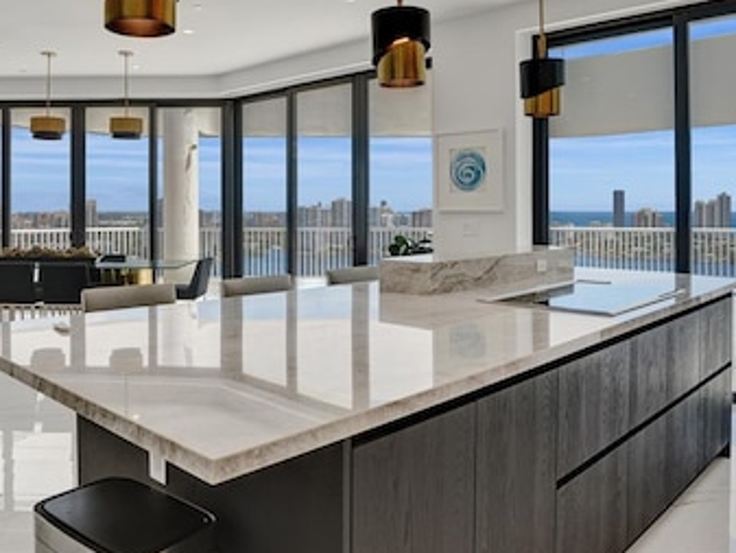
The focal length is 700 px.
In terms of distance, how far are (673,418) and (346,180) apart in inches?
181

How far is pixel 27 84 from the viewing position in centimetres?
799

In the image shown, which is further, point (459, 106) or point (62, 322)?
point (459, 106)

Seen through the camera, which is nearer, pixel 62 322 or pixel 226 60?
pixel 62 322

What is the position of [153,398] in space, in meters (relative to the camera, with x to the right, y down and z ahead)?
(-0.42, 0.23, 1.37)

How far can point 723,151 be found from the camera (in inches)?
183

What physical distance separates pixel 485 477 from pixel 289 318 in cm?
85

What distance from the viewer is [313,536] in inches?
58.0

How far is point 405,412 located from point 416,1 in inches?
170

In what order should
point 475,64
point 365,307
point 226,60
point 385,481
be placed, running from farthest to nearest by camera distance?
1. point 226,60
2. point 475,64
3. point 365,307
4. point 385,481

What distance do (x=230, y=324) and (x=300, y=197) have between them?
5.51 m

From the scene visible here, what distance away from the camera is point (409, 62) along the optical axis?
2502 millimetres

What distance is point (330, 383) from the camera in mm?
1488

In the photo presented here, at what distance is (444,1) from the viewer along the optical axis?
5.11 metres

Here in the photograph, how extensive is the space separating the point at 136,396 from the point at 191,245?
745cm

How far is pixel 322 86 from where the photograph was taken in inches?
285

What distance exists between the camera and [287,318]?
2.34 metres

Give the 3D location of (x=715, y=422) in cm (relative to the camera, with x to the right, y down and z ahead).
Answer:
(163, 68, 352)

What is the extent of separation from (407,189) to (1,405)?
3939mm

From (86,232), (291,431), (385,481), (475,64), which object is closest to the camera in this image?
(291,431)

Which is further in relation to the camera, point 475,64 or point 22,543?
point 475,64

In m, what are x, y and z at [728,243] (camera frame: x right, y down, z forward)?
(2.34, -0.23, 4.74)

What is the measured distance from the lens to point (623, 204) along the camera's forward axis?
5.21 metres
